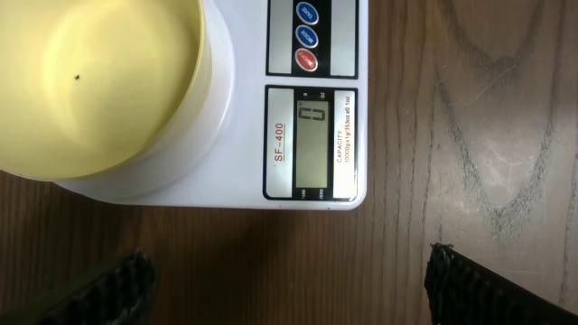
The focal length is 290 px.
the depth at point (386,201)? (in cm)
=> 18.7cm.
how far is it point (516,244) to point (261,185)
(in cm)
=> 16.2cm.
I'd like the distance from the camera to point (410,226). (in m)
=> 0.186m.
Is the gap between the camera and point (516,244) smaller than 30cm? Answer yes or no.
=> Yes.
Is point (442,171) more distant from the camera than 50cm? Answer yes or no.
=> No.
